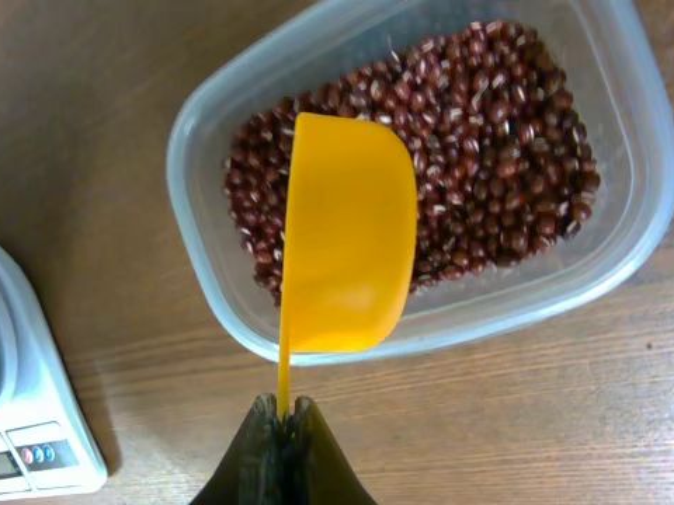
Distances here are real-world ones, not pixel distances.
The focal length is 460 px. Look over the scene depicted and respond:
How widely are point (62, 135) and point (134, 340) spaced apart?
148 millimetres

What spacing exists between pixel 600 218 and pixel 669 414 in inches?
4.33

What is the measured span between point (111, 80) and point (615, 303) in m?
0.30

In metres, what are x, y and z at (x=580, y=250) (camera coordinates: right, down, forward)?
(0.077, -0.001, 0.153)

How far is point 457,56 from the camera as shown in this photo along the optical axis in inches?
6.83

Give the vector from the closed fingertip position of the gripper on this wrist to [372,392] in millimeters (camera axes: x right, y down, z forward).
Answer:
(29, 40, 154)

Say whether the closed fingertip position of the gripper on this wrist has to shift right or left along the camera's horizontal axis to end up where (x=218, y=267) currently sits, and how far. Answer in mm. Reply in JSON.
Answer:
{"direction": "left", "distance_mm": 39}

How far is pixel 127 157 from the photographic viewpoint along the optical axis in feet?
0.91

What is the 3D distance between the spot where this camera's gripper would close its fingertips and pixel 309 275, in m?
0.03

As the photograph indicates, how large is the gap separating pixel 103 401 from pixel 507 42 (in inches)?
13.09

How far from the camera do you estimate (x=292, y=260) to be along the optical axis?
0.323 ft

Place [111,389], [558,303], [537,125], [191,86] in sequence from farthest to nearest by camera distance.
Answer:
[111,389] > [191,86] > [537,125] > [558,303]

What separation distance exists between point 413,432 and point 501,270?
11.4cm

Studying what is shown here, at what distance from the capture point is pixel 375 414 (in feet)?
0.82

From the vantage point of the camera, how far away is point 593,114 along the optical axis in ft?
0.51

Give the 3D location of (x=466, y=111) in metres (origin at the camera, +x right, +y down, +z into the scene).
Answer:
(0.048, -0.053, 0.176)

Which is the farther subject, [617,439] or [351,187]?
[617,439]

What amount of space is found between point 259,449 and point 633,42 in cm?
13.5

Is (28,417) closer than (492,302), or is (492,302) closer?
(492,302)

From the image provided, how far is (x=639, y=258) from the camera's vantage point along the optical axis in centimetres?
13.4

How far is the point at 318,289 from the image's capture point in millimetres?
100

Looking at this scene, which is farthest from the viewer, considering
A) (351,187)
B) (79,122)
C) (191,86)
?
(79,122)

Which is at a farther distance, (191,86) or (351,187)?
(191,86)

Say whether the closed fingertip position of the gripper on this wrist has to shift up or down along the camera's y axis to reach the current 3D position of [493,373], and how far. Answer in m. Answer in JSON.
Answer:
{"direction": "down", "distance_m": 0.024}

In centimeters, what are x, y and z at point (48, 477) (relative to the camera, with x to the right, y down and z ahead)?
(-22.3, 17.5, 33.0)

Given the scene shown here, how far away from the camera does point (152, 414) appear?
11.98 inches

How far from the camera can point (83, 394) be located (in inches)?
12.75
